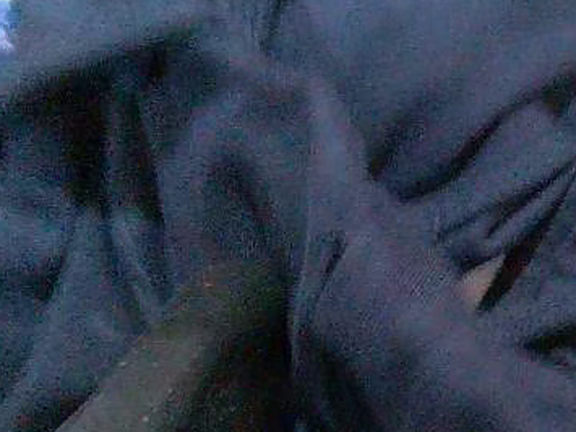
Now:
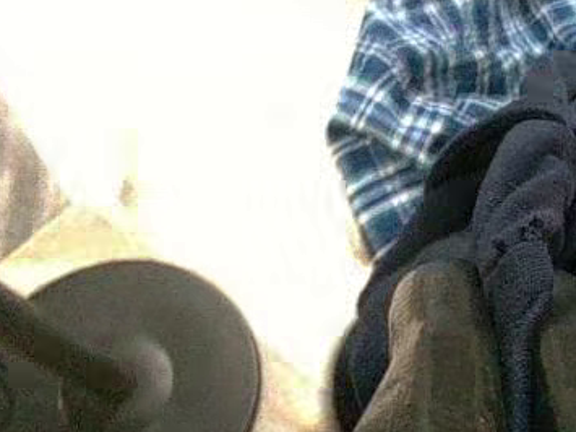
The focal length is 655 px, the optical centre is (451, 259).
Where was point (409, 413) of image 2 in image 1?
on the gripper
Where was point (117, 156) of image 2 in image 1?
out of view
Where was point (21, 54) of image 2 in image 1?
out of view
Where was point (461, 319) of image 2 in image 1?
on the gripper
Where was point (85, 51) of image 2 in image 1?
out of view
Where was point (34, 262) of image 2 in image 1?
out of view
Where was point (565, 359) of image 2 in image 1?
on the gripper
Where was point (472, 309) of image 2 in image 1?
on the gripper
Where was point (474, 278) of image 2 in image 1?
on the gripper
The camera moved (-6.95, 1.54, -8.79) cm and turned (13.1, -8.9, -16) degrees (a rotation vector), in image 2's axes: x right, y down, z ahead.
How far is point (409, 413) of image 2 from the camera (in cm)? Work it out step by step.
Match in image 1: it moves with the camera, so can't triangulate
Depth by eye ~ 6.1 cm
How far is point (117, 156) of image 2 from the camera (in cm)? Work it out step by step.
Match in image 1: out of view, so can't triangulate
Depth by eye ~ 85.5 cm
